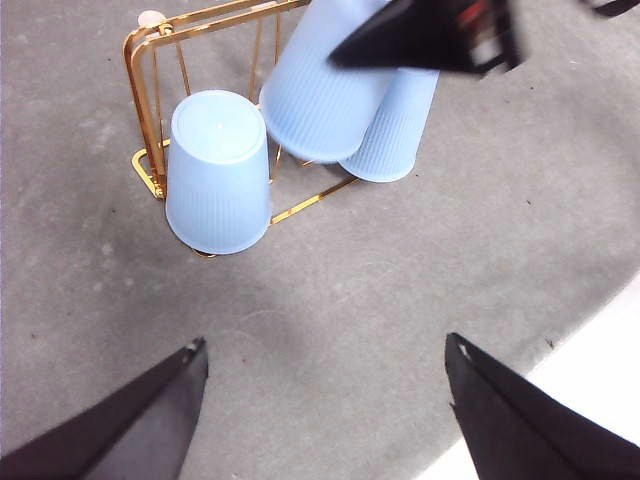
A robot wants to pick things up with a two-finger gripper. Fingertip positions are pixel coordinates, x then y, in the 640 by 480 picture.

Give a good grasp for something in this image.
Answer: [[152, 161], [282, 165]]

